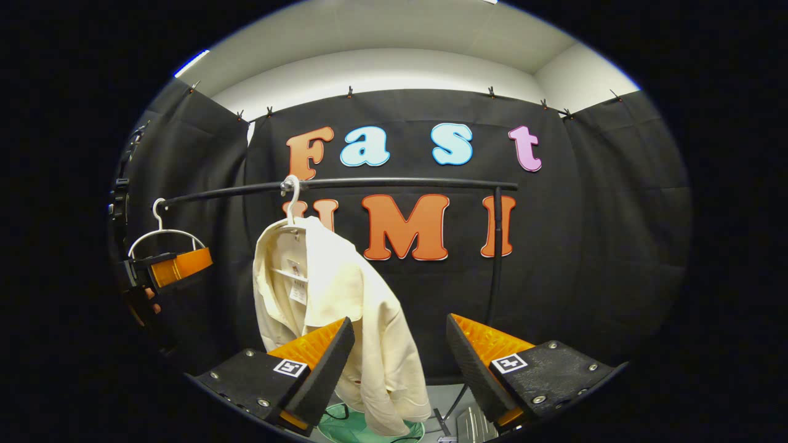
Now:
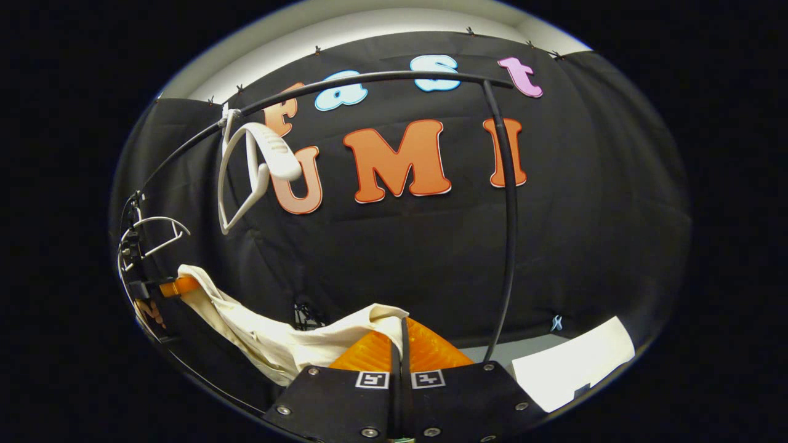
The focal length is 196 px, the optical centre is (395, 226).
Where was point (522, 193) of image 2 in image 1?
[507, 261]
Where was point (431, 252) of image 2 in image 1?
[421, 306]
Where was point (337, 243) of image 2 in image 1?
hidden
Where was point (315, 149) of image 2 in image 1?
[335, 203]
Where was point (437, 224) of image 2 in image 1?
[430, 283]
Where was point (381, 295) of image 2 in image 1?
hidden
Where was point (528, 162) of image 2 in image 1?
[515, 236]
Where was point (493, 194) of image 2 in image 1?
[482, 262]
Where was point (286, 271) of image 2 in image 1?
hidden
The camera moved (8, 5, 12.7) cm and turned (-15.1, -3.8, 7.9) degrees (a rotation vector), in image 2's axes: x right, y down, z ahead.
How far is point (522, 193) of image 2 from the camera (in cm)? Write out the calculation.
Same point in image 1: (507, 261)
Lens distortion: too large to triangulate
Depth by eye ≈ 68.6 cm
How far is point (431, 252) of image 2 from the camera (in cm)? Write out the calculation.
Same point in image 1: (421, 306)
Lens distortion: too large to triangulate
Depth by eye ≈ 81.0 cm
